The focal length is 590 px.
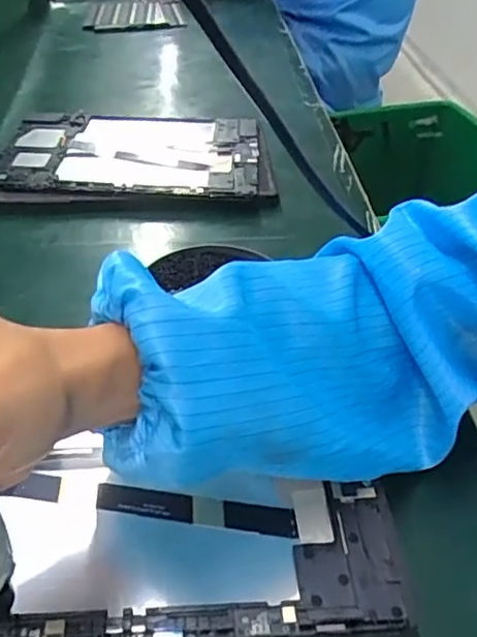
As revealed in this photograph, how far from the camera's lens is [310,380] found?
25.3cm

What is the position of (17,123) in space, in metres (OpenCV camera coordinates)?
(-0.224, -0.197, 0.585)

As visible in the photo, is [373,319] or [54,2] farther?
[54,2]

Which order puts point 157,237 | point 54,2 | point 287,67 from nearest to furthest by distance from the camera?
point 157,237
point 287,67
point 54,2

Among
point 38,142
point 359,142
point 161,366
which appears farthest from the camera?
point 359,142

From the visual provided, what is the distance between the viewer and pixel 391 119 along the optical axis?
0.94 meters

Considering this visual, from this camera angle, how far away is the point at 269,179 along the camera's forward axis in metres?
0.53

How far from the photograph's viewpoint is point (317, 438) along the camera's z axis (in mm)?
250

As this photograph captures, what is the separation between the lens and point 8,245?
0.46 metres

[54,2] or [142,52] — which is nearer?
[142,52]

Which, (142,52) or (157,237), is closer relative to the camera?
(157,237)

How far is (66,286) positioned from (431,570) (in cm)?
29.1

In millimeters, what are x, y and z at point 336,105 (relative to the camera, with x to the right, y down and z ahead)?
(195, -423, 1163)

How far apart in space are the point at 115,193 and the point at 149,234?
0.166 feet

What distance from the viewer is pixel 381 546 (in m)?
0.28

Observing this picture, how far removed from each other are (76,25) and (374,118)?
0.47m

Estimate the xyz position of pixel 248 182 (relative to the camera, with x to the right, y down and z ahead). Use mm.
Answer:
(9, -119, 515)

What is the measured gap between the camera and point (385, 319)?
296 millimetres

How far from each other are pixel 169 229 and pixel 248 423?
302 mm

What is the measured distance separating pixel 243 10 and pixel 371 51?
0.34 m

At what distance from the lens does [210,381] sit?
0.21 m

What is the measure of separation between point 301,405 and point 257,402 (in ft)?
0.09

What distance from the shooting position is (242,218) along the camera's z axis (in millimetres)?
501
